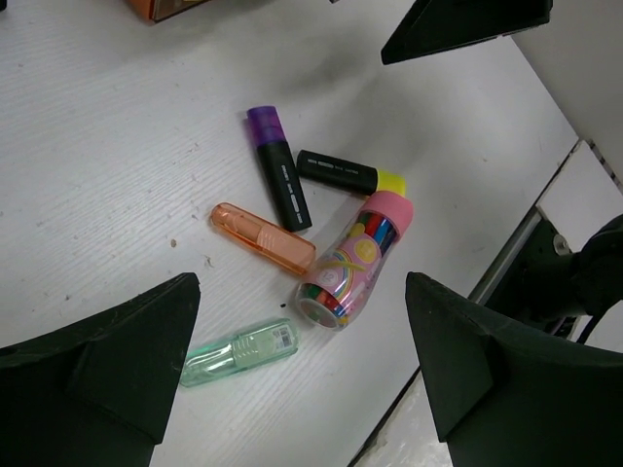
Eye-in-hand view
[request] A person facing toward the camera: which side of the green highlighter @ (238, 351) is the yellow-capped black highlighter @ (350, 177) on for them, right or left?
[reply] Left
[request] If the arm was aimed at the yellow-capped black highlighter @ (350, 177) but stopped at the green highlighter @ (238, 351), on which side of its target did it miss, left or right?
[reply] Left
[request] Going from the top of the image toward the bottom, which do you get to later: the green highlighter @ (238, 351) or the orange highlighter @ (262, 236)?
[reply] The green highlighter
